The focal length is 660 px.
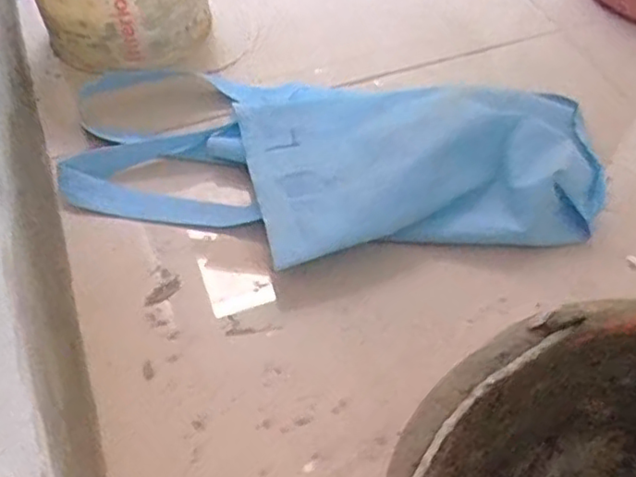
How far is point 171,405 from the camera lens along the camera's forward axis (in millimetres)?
468

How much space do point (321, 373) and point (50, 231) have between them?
9.27 inches

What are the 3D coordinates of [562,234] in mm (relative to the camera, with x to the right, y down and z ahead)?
(197, -3, 533)

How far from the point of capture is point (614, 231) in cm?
53.8

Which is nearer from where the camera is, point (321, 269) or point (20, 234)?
point (20, 234)

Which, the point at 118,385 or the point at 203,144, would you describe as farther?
the point at 203,144

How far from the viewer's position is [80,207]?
0.57 meters

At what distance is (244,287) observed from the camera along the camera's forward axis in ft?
1.72

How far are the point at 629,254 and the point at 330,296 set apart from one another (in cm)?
24.5

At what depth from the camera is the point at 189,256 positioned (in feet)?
1.77

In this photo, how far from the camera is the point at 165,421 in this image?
46.1 cm

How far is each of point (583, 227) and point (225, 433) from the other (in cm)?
32.4

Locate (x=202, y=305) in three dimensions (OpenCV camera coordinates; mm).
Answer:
(-90, 52, 515)

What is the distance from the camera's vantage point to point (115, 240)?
1.804 feet

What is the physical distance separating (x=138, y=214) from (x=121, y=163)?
0.05m

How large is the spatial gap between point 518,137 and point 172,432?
352 millimetres

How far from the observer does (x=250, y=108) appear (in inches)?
23.68

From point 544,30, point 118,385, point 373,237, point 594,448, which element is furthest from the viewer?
point 544,30

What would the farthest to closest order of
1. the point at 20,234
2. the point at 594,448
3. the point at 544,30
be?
the point at 544,30
the point at 20,234
the point at 594,448

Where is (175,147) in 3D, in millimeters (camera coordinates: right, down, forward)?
(-128, -82, 593)

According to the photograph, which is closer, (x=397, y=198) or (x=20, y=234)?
(x=20, y=234)

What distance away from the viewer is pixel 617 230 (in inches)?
21.20

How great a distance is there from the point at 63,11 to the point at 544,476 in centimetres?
56.4
